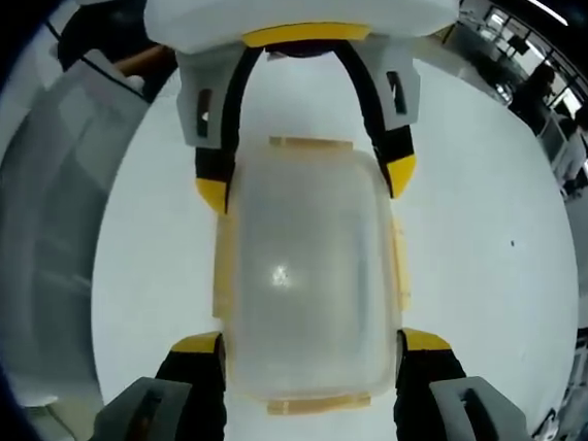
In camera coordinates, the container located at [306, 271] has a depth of 15.2 cm.
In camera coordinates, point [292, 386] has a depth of 11.8 cm.
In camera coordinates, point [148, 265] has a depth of 17.9 cm.
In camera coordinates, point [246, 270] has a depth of 15.1 cm.
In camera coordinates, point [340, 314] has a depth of 14.1 cm.
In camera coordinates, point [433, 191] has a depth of 23.1 cm.
